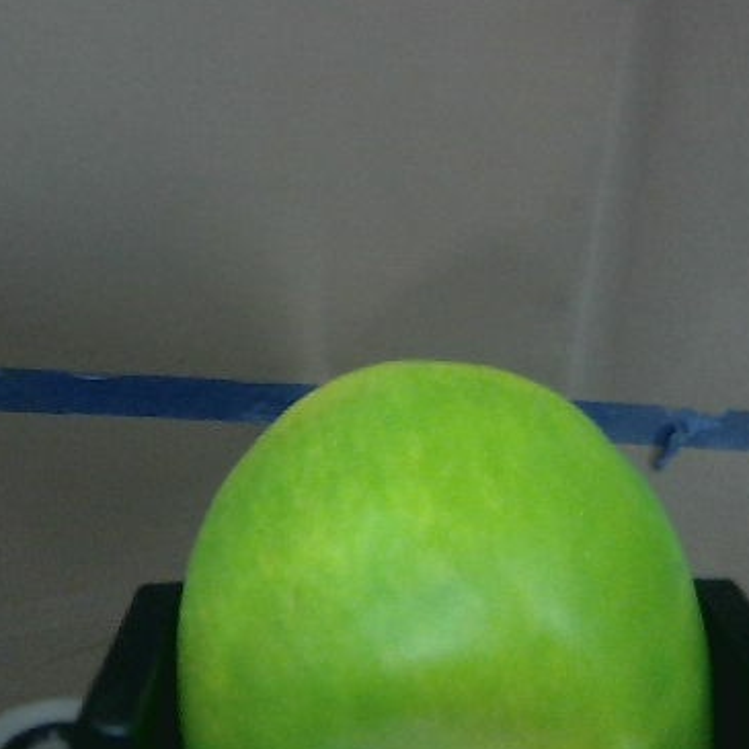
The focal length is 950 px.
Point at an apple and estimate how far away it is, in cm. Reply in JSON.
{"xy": [438, 575], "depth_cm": 13.0}
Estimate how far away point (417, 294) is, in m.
0.219
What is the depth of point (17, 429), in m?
0.217
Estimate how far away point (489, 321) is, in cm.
22.1
